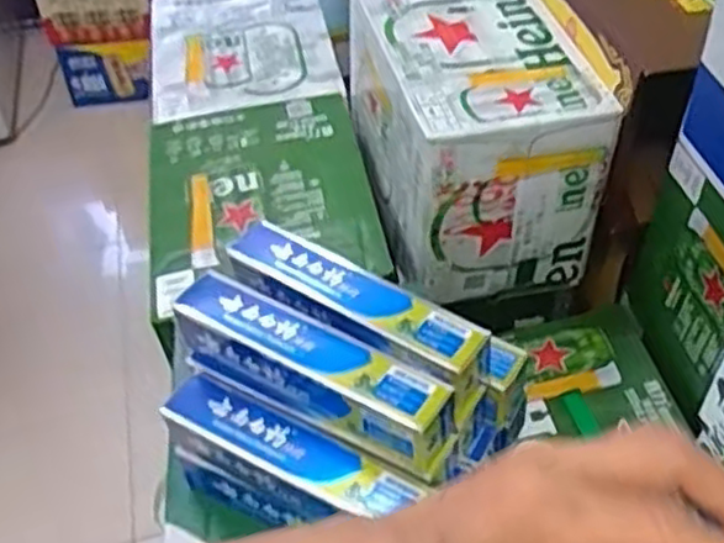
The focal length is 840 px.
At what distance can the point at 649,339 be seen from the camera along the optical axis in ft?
2.577

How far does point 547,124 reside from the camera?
67.8cm

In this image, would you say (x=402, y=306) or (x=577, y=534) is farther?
(x=402, y=306)

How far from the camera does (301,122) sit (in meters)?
0.907

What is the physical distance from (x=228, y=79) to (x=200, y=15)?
0.172m

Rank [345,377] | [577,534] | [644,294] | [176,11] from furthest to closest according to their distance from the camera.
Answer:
[176,11], [644,294], [345,377], [577,534]

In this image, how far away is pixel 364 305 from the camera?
54.8 centimetres

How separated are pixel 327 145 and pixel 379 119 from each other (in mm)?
90

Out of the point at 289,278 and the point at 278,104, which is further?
the point at 278,104

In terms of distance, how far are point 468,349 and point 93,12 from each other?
7.398ft

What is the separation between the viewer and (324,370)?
511 mm

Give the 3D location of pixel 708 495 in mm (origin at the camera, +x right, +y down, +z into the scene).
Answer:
(106, 69, 249)

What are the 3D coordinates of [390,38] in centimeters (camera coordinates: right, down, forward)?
(2.7, -21.8, 78.5)

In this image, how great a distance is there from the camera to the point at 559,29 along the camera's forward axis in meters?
0.773

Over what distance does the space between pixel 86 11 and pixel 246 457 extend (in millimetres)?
2201

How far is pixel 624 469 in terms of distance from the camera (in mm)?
254

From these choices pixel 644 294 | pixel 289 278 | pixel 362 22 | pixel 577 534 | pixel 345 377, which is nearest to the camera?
pixel 577 534

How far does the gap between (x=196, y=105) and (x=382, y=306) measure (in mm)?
493

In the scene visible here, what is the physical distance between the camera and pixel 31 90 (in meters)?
2.651

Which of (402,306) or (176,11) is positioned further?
(176,11)

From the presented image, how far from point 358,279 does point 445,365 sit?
0.296 ft

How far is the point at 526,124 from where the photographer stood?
2.214 ft

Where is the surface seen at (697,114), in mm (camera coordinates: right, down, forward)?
(263, -123, 625)
